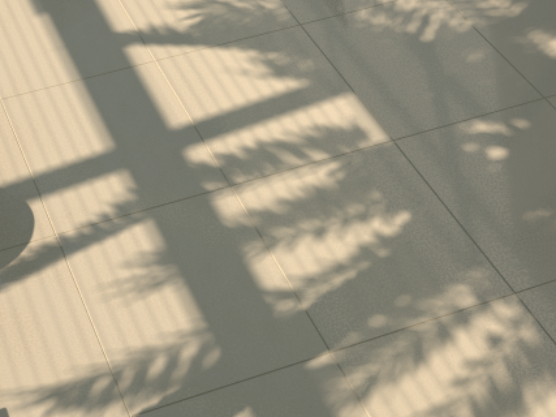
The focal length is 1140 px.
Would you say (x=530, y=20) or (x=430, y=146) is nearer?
(x=430, y=146)

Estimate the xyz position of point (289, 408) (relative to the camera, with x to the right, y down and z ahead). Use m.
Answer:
(0.04, 0.75, 4.20)

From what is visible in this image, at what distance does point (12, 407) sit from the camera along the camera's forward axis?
14.0ft

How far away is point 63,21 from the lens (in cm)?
639

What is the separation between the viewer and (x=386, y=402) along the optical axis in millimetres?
4212

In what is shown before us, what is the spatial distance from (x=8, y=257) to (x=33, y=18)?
1963 mm

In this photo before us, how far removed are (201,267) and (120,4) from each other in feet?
7.41

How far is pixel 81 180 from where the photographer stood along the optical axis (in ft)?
17.4

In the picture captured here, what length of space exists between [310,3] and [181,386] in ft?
9.32

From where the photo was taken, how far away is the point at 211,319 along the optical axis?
15.0 ft

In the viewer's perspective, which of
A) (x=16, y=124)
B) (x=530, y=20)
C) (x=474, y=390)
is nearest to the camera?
(x=474, y=390)

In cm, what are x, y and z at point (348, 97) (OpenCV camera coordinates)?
(35, -54, 574)

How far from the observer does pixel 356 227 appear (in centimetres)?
498

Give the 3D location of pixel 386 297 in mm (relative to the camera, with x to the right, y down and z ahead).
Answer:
(442, 367, 4641)

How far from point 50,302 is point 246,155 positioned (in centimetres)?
125

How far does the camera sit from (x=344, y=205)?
5100mm

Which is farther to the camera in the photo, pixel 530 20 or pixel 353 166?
pixel 530 20

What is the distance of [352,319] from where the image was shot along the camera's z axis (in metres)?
4.55

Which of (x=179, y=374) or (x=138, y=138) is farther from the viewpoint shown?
(x=138, y=138)

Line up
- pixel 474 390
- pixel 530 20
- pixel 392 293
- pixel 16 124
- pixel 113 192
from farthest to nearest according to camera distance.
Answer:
1. pixel 530 20
2. pixel 16 124
3. pixel 113 192
4. pixel 392 293
5. pixel 474 390

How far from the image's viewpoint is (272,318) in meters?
4.57

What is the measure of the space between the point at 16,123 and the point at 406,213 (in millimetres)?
2009

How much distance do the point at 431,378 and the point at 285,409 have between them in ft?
1.89
